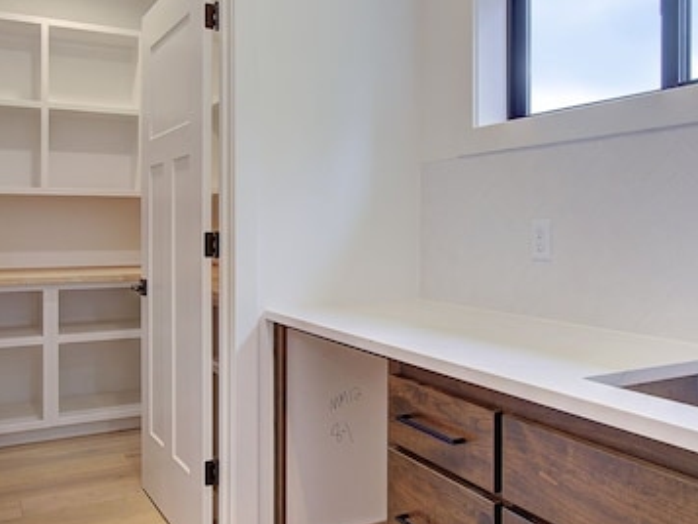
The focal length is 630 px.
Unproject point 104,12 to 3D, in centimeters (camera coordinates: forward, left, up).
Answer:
(354, 144, 147)

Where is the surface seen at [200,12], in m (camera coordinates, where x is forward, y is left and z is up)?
(1.94, 0.48, 0.80)

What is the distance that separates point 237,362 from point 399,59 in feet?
3.95

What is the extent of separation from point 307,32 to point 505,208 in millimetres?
857

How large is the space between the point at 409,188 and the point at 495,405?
48.1 inches

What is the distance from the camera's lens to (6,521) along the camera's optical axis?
2.37 m

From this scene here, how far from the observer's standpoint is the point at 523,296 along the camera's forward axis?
191 cm

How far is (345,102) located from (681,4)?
1.00m

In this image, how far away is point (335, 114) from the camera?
212 cm

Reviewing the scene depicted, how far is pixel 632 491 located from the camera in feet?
3.13

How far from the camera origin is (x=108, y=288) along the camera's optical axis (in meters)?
3.62

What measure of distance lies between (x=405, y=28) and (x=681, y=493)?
1.80 m

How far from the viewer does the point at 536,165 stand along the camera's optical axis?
1846mm

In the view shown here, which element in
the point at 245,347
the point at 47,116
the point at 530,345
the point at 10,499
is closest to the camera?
the point at 530,345

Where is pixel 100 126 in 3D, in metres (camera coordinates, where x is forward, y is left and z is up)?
(3.61, 1.48, 0.81)

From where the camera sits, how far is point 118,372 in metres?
3.71

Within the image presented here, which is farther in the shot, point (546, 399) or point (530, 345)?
point (530, 345)

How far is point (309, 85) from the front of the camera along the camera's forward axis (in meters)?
2.06

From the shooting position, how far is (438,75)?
7.21 ft

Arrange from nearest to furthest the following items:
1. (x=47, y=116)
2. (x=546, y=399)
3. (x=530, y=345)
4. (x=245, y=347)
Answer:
(x=546, y=399)
(x=530, y=345)
(x=245, y=347)
(x=47, y=116)

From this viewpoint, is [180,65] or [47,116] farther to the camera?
[47,116]

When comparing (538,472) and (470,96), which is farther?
(470,96)

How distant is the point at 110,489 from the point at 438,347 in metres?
1.93
